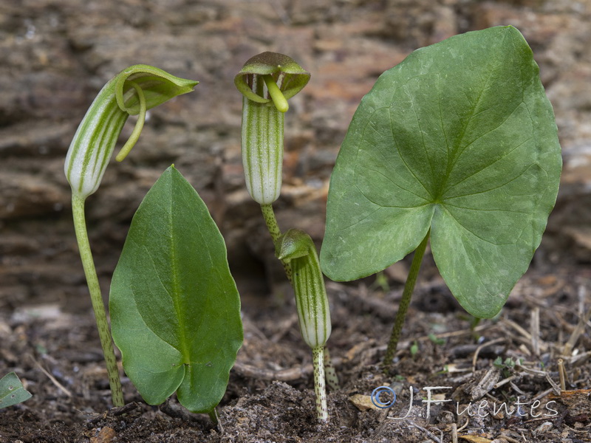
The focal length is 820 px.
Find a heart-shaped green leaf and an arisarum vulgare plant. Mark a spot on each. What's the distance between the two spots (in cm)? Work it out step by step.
Heart-shaped green leaf: pixel (449, 168), depth ≈ 23.9 cm
Arisarum vulgare plant: pixel (267, 188), depth ≈ 24.8 cm
Gap in the image plane ≈ 5.4 cm
Depth gap = 24.8 - 23.9 = 0.9 cm
Distance = sqrt(gap in the image plane^2 + depth gap^2) = sqrt(5.4^2 + 0.9^2) = 5.5 cm
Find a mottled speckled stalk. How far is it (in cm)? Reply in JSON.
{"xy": [97, 300], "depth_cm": 25.6}
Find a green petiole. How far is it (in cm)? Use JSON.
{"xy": [405, 302], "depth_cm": 25.7}
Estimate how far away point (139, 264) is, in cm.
24.7
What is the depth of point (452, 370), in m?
0.277
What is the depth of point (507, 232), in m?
0.235
